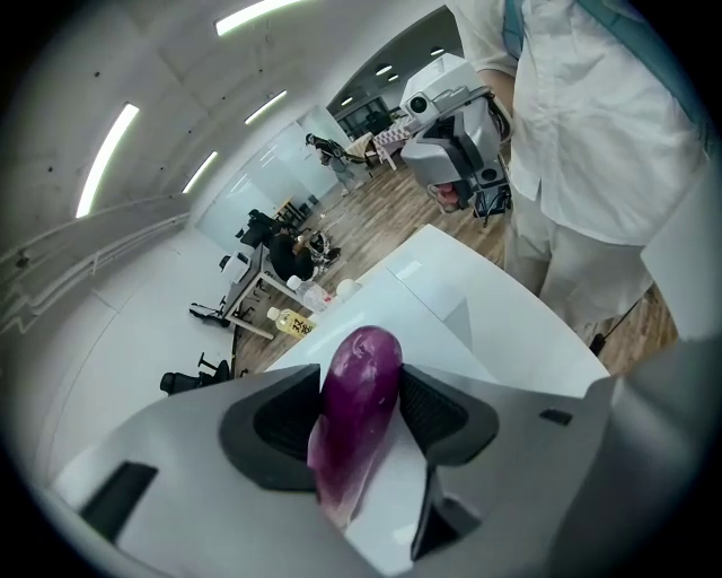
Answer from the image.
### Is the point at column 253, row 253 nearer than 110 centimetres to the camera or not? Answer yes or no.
no

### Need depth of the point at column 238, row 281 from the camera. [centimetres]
203.7

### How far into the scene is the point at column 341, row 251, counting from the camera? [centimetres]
242.3

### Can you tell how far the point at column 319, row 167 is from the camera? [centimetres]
460.8

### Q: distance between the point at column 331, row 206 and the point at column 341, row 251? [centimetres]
202.9

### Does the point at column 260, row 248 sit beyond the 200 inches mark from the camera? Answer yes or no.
no

